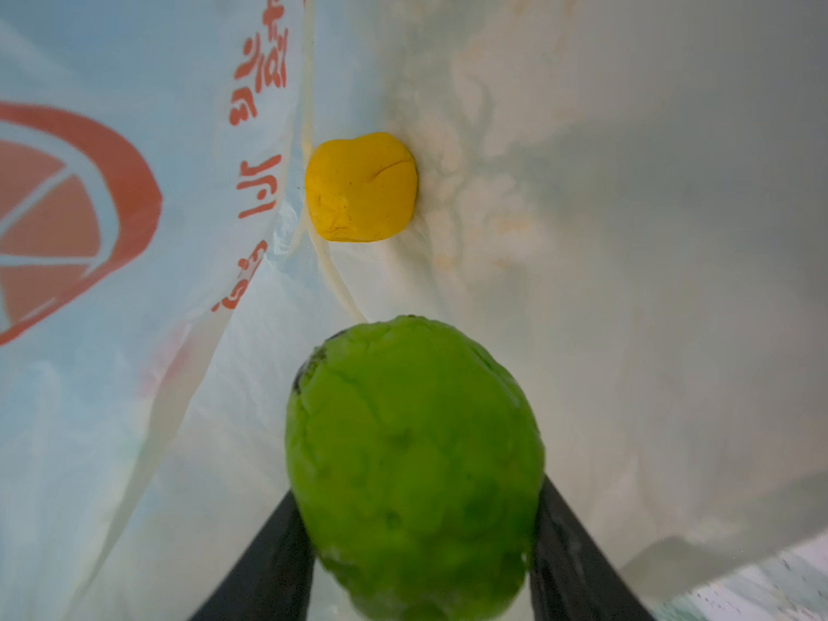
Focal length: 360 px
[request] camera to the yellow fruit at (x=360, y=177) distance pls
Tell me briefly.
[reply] About 0.24m from the camera.
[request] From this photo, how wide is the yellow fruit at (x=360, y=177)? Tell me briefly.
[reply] About 0.08m, judging by the image.
